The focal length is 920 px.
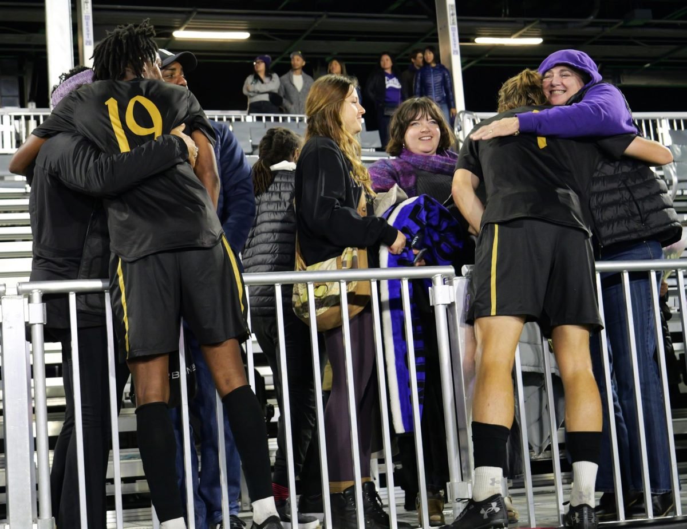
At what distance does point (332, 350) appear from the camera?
3.33m

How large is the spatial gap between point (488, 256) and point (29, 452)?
1.54 m

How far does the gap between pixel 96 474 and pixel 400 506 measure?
1753mm

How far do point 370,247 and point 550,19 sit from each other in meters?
15.4

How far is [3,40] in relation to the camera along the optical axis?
16.6 metres

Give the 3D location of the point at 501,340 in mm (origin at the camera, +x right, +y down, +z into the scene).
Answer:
(502, 240, 2932)

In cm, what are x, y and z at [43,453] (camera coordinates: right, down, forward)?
(-89, 56, 273)

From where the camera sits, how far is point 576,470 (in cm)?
292

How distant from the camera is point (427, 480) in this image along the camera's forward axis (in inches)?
134

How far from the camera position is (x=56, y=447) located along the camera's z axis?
2932 mm

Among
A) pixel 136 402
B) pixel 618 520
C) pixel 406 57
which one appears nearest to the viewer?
pixel 136 402

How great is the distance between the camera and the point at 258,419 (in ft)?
8.88

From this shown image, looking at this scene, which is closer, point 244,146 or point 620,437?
point 620,437

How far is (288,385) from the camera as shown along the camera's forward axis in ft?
12.1

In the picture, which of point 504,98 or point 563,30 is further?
point 563,30

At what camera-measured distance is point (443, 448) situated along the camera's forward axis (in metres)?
3.37

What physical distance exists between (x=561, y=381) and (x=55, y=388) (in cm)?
302

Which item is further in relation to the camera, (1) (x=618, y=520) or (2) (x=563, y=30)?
(2) (x=563, y=30)

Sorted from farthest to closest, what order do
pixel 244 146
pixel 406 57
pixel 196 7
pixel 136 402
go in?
pixel 406 57, pixel 196 7, pixel 244 146, pixel 136 402

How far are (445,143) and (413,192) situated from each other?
276 millimetres

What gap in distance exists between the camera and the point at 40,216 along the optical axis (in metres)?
2.98

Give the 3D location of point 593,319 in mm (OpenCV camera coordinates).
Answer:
(801, 175, 2959)

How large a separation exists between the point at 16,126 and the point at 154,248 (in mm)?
8253
